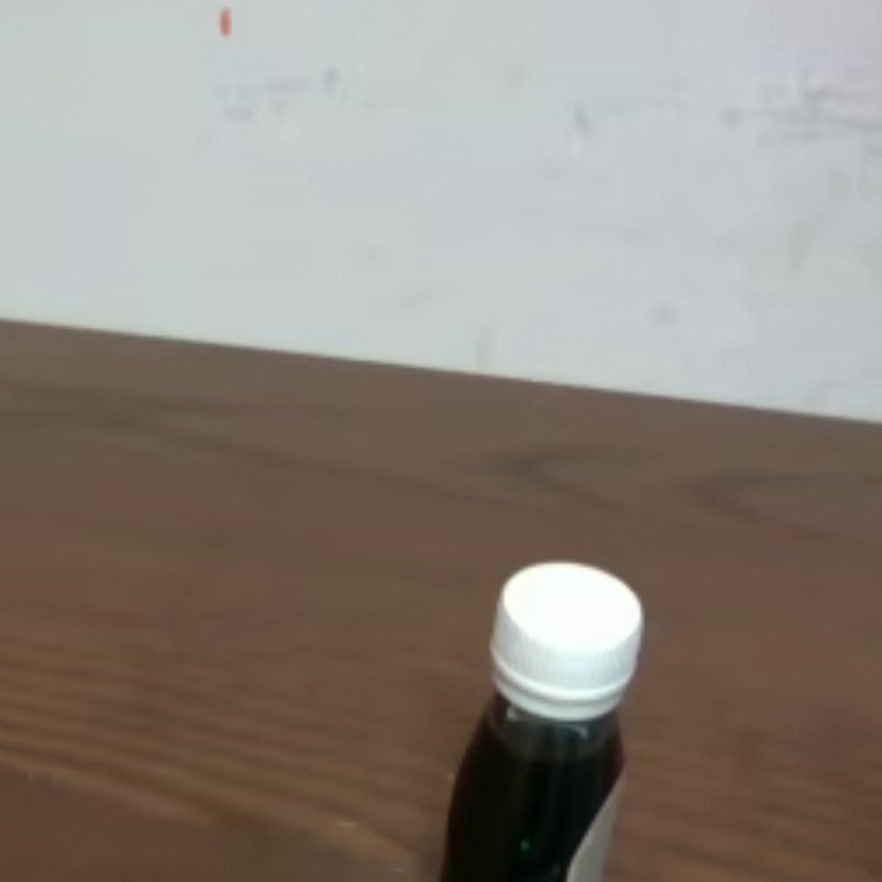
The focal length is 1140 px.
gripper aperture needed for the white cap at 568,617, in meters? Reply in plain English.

About 0.028 meters across.

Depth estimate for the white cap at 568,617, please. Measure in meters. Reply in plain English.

About 0.229 meters from the camera.

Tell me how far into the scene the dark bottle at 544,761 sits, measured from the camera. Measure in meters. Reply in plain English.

0.238 meters or so.

